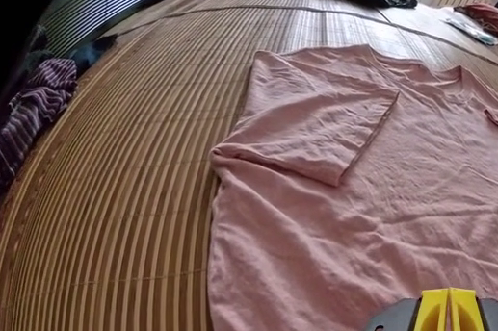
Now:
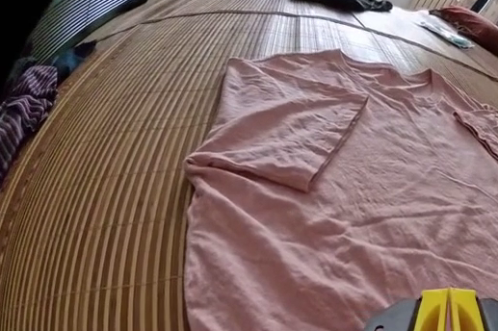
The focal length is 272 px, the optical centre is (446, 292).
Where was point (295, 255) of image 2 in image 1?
[324, 251]
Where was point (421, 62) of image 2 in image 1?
[449, 58]
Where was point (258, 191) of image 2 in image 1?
[287, 185]
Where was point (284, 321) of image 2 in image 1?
[312, 320]
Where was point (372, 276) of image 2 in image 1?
[404, 276]
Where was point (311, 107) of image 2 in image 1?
[341, 101]
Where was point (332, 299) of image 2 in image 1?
[363, 299]
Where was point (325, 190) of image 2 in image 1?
[355, 185]
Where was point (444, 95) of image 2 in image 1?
[474, 92]
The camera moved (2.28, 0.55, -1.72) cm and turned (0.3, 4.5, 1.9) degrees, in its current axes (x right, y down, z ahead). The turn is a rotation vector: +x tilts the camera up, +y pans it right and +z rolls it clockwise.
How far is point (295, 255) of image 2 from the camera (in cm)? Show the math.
In image 1: (324, 251)
Lens distortion: too large to triangulate
Estimated depth ≈ 42.5 cm
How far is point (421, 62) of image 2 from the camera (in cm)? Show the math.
In image 1: (449, 58)
Lens distortion: too large to triangulate
Estimated depth ≈ 115.2 cm
